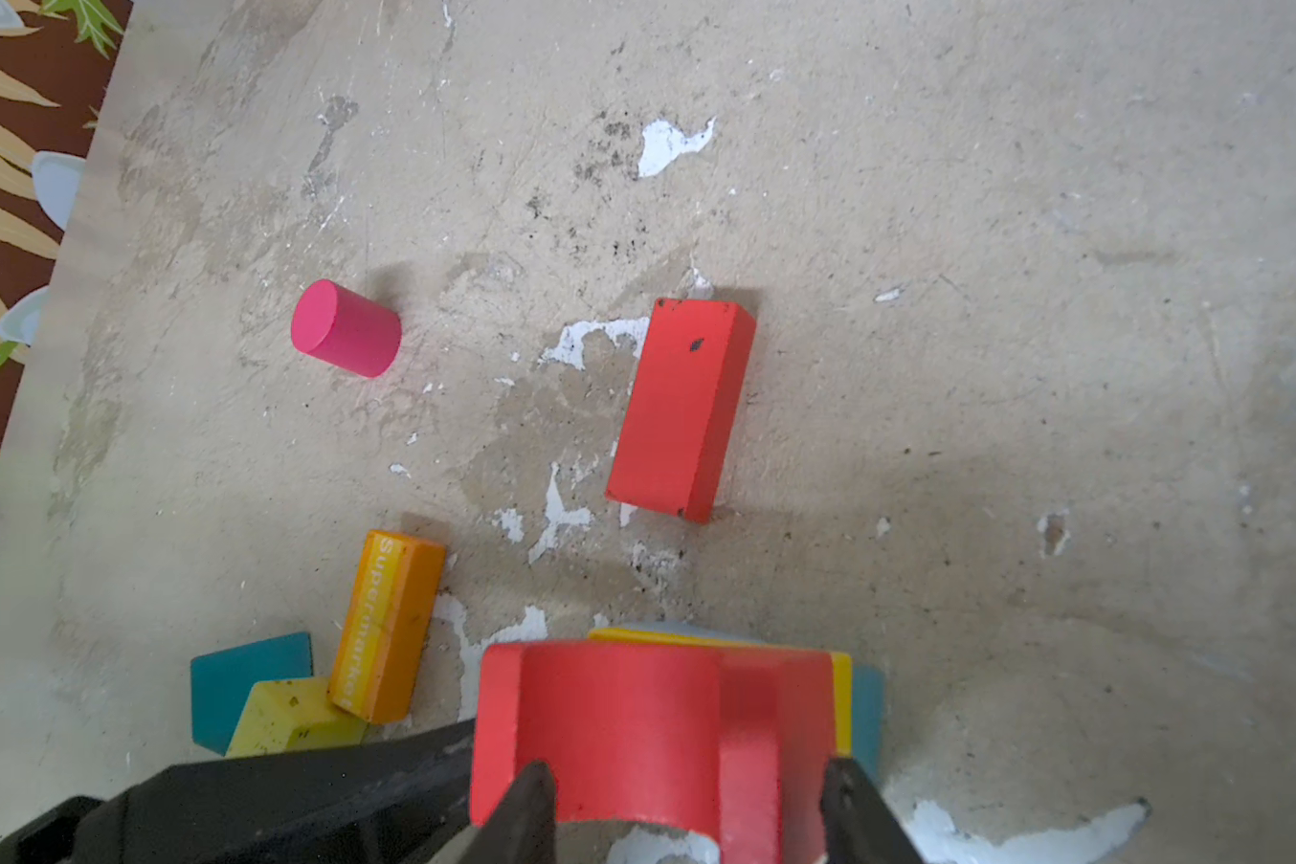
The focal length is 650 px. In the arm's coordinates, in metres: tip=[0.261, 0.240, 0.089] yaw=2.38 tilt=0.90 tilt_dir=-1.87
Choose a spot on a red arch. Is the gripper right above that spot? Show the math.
Red arch: at (639, 734)
Going straight down, the gripper lands at: (832, 738)
Error right in the image ≈ -0.017 m
Error up in the image ≈ 0.006 m
Image right, in the arm's axes = (cos(yaw), sin(yaw)) = (cos(2.38), sin(2.38)) = (-0.724, 0.690)
Image up, in the arm's axes = (-sin(yaw), cos(yaw)) = (-0.690, -0.724)
Move = error right × image right + error up × image up = -0.017 × (-0.724, 0.690) + 0.006 × (-0.690, -0.724) = (0.008, -0.016) m
New position = tip + move = (0.261, 0.240) + (0.008, -0.016) = (0.269, 0.224) m
Distance to move = √(0.008² + (-0.016)²) = 0.018 m
Lined up (within 0.02 m)? 0.018 < 0.02, so yes
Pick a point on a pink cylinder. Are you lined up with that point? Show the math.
Pink cylinder: at (347, 342)
Going straight down, the gripper lands at: (832, 738)
Error right in the image ≈ -0.180 m
Error up in the image ≈ 0.131 m
Image right, in the arm's axes = (cos(yaw), sin(yaw)) = (cos(2.38), sin(2.38)) = (-0.724, 0.690)
Image up, in the arm's axes = (-sin(yaw), cos(yaw)) = (-0.690, -0.724)
Move = error right × image right + error up × image up = -0.180 × (-0.724, 0.690) + 0.131 × (-0.690, -0.724) = (0.040, -0.219) m
New position = tip + move = (0.261, 0.240) + (0.040, -0.219) = (0.301, 0.021) m
Distance to move = √(0.040² + (-0.219)²) = 0.223 m
Lined up (within 0.02 m)? 0.223 ≥ 0.02, so no
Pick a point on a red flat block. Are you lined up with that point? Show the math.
Red flat block: at (681, 407)
Going straight down, the gripper lands at: (832, 738)
Error right in the image ≈ -0.033 m
Error up in the image ≈ 0.082 m
Image right, in the arm's axes = (cos(yaw), sin(yaw)) = (cos(2.38), sin(2.38)) = (-0.724, 0.690)
Image up, in the arm's axes = (-sin(yaw), cos(yaw)) = (-0.690, -0.724)
Move = error right × image right + error up × image up = -0.033 × (-0.724, 0.690) + 0.082 × (-0.690, -0.724) = (-0.033, -0.082) m
New position = tip + move = (0.261, 0.240) + (-0.033, -0.082) = (0.228, 0.158) m
Distance to move = √((-0.033)² + (-0.082)²) = 0.088 m
Lined up (within 0.02 m)? 0.088 ≥ 0.02, so no
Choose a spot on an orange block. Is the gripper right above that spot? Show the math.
Orange block: at (386, 627)
Going straight down, the gripper lands at: (832, 738)
Error right in the image ≈ -0.149 m
Error up in the image ≈ 0.028 m
Image right, in the arm's axes = (cos(yaw), sin(yaw)) = (cos(2.38), sin(2.38)) = (-0.724, 0.690)
Image up, in the arm's axes = (-sin(yaw), cos(yaw)) = (-0.690, -0.724)
Move = error right × image right + error up × image up = -0.149 × (-0.724, 0.690) + 0.028 × (-0.690, -0.724) = (0.089, -0.123) m
New position = tip + move = (0.261, 0.240) + (0.089, -0.123) = (0.350, 0.117) m
Distance to move = √(0.089² + (-0.123)²) = 0.152 m
Lined up (within 0.02 m)? 0.152 ≥ 0.02, so no
